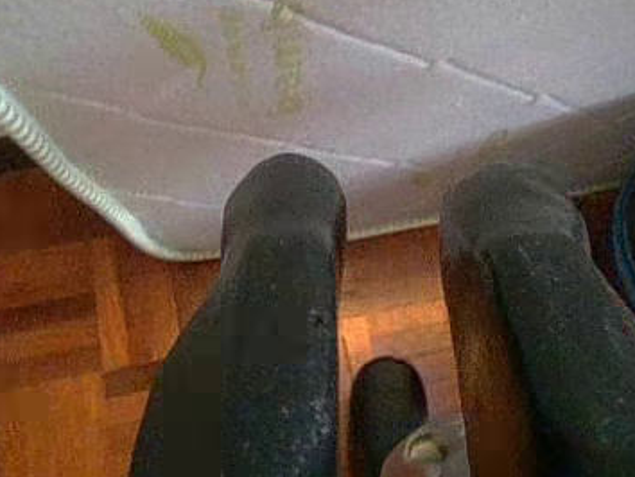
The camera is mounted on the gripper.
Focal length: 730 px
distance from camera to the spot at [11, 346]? The spot at [11, 346] is at a depth of 703 mm.
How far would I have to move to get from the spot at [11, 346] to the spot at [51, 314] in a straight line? Straight-line distance, the spot at [11, 346] to the spot at [51, 314]: 45 mm.
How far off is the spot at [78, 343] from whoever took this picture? The spot at [78, 343] appears at a camera distance of 701 mm.
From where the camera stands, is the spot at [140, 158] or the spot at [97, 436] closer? Between the spot at [140, 158] and the spot at [97, 436], the lens is nearest to the spot at [140, 158].
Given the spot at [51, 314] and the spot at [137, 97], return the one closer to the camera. Of the spot at [137, 97] and the spot at [51, 314], the one nearer the lens is the spot at [137, 97].
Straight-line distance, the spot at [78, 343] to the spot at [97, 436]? The direct distance between the spot at [78, 343] and the spot at [97, 436] works out to 86 mm.
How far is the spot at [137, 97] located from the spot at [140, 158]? The real-world distance between the spot at [137, 97] and the spot at [140, 158] is approximately 80 mm.
